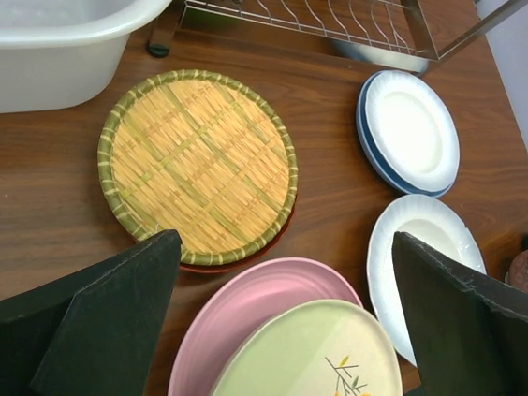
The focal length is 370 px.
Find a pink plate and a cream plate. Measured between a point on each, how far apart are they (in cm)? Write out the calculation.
Pink plate: at (271, 287), depth ~ 33.4 cm
Cream plate: at (408, 119), depth ~ 53.9 cm
Difference in the image plane ~ 26.1 cm
Depth difference = 53.9 - 33.4 = 20.5 cm
Straight-line distance = sqrt(difference in the image plane**2 + depth difference**2) = sqrt(26.1**2 + 20.5**2) = 33.2 cm
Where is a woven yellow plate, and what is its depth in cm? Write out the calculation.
Position in the image: (197, 154)
Opposite edges: (106, 120), (290, 211)
Apparent span = sqrt((290 - 106)**2 + (211 - 120)**2) = 205 px
Real span ~ 17.5 cm
Depth = focal length * real span / apparent span = 370 * 17.5 / 205 = 31.6 cm
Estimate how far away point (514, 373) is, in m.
0.063
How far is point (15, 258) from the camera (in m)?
0.272
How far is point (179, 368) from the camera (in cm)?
26.1
